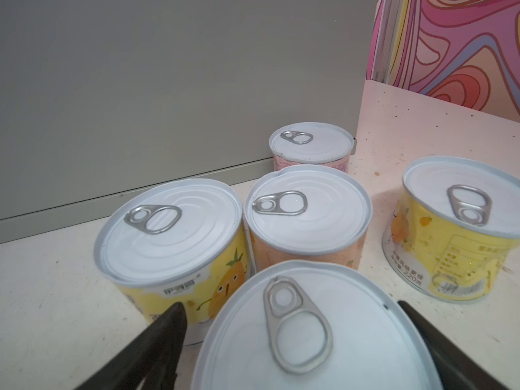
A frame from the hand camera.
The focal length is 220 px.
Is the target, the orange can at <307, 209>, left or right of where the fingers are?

right

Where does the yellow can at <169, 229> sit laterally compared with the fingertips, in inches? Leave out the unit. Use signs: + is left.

2.5

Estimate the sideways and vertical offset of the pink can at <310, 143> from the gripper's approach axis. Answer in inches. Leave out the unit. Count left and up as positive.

(-0.8, 1.4)

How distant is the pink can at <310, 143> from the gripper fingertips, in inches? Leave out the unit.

5.4

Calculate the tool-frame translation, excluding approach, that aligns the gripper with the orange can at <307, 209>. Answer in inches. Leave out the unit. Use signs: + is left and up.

(-0.5, 0.8)

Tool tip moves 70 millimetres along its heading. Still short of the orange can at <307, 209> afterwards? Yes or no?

No.

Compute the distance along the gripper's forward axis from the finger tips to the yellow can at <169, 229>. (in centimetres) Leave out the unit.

3.7

